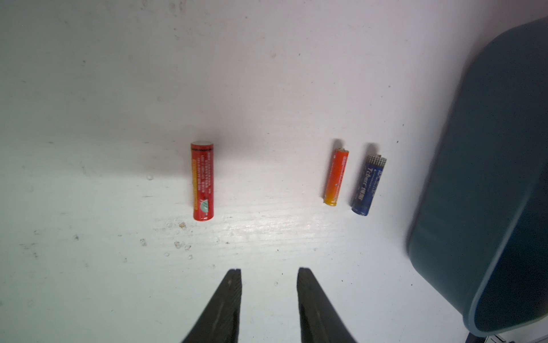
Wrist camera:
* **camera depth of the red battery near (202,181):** 12.3 cm
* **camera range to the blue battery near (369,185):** 15.5 cm
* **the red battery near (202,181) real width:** 1.3 cm
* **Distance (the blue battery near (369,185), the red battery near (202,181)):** 12.7 cm
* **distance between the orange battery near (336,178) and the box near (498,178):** 10.8 cm
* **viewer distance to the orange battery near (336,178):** 14.8 cm
